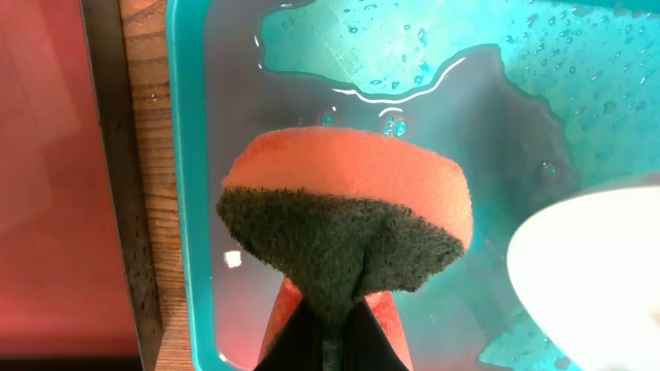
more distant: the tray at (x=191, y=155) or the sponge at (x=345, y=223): The tray
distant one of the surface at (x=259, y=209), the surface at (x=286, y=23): The surface at (x=286, y=23)
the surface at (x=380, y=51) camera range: 6.8 inches
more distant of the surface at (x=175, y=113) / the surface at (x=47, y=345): The surface at (x=47, y=345)
